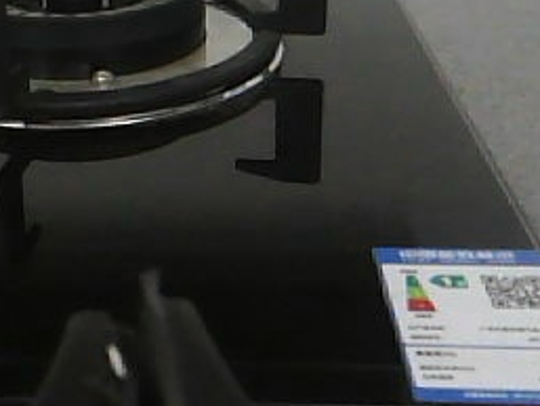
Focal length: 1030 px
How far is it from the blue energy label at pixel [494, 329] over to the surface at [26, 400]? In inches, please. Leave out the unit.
5
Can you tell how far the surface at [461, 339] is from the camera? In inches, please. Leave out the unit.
10
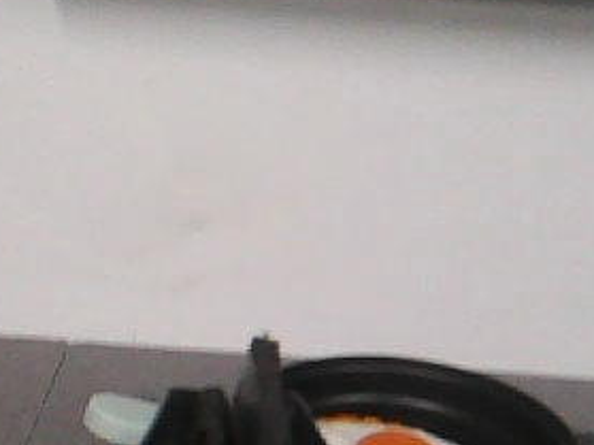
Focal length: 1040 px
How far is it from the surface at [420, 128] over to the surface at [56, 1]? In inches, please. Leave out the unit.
11
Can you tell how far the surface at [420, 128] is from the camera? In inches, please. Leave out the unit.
29
